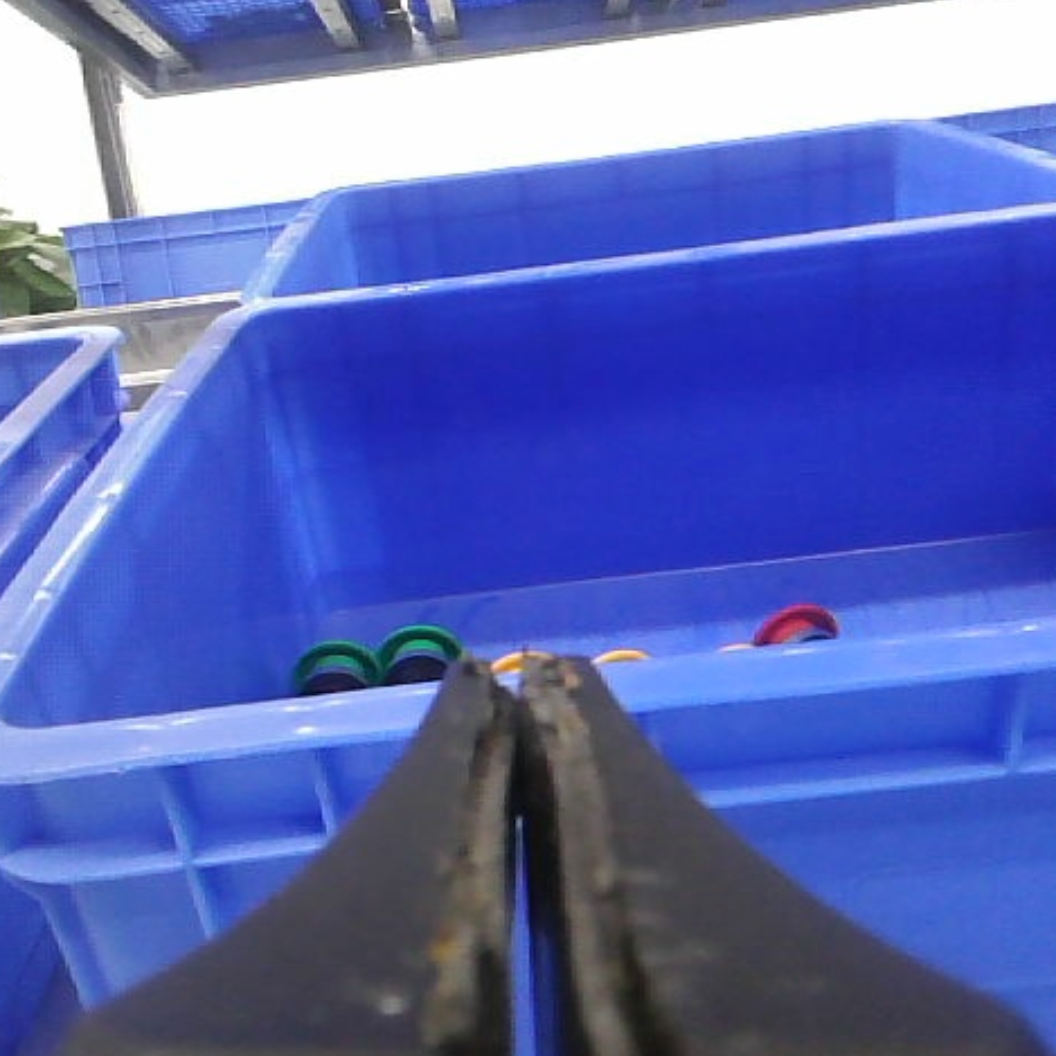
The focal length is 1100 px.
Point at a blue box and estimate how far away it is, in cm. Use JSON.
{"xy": [822, 181], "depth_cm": 80.2}
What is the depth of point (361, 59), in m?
2.092
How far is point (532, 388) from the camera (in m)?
0.510
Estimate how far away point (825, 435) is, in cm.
52.3
